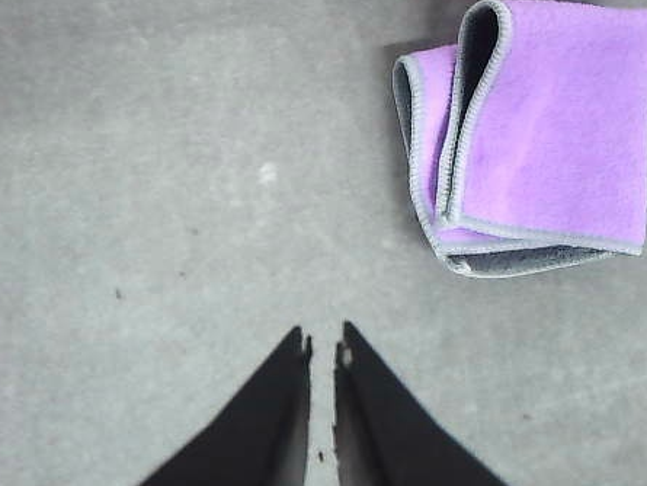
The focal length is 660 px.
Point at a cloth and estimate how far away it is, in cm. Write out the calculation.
Pixel: (524, 117)
Endpoints: (524, 0), (524, 272)
Apparent size = 272 - 0 = 272 px
Physical size: about 13.5 cm
Distance from the camera = focal length * physical size / apparent size = 660 * 13.5 / 272 = 32.8 cm
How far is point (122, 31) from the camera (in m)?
0.30
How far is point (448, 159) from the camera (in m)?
0.32
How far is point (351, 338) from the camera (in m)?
0.13
